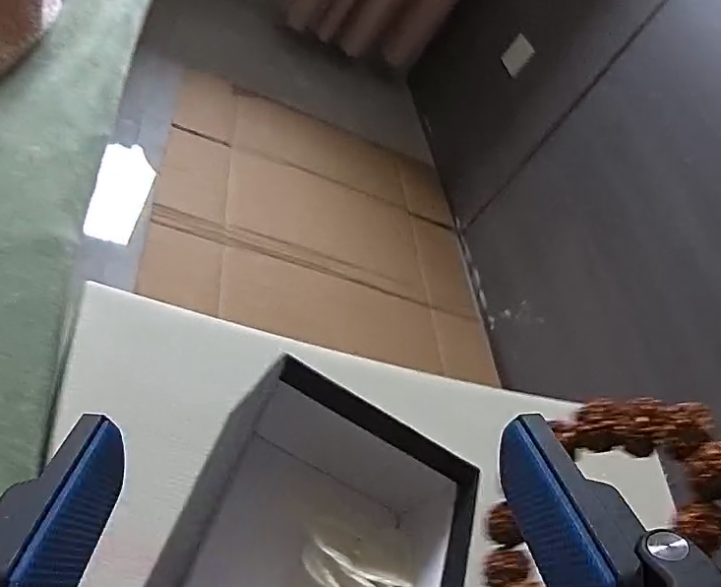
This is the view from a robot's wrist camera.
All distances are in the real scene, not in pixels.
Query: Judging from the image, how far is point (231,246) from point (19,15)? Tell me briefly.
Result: From point (231,246) to point (19,15) it is 67.0 centimeters.
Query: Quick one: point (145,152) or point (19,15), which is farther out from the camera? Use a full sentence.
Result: In this photo, of point (19,15) and point (145,152), the more distant one is point (145,152).
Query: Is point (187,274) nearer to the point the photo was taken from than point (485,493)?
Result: No
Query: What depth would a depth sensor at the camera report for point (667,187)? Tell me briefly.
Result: The scene depth at point (667,187) is 88.7 centimeters.
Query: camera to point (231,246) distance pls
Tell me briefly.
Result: Measured from the camera, point (231,246) is 97.2 centimeters away.
